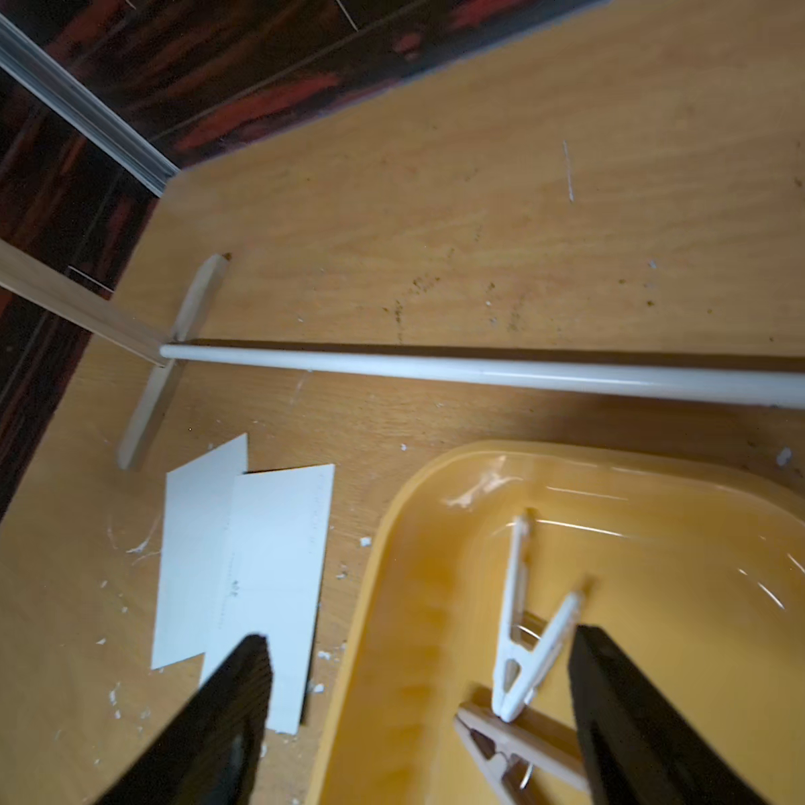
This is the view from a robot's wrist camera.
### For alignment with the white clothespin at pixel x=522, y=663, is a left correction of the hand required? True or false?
false

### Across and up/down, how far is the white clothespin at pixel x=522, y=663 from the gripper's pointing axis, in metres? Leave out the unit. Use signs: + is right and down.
[+0.046, +0.092]

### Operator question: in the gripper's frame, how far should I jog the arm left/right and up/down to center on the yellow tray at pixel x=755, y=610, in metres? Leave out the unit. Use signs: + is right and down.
[+0.124, +0.050]

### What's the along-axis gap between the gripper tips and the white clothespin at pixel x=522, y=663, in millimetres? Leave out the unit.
63

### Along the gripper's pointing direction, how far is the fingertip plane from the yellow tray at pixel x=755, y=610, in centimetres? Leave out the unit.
5.3

